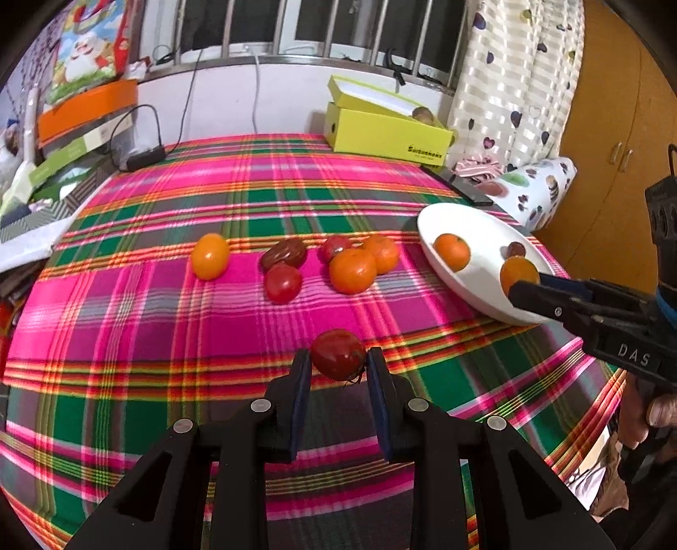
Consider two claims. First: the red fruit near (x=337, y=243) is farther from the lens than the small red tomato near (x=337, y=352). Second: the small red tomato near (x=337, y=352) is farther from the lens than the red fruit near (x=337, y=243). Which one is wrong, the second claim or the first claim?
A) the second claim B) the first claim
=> A) the second claim
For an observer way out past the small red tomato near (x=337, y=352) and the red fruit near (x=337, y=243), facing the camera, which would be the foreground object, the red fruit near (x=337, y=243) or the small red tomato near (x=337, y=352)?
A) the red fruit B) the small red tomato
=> A) the red fruit
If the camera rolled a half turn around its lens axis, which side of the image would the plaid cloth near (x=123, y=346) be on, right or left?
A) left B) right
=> B) right
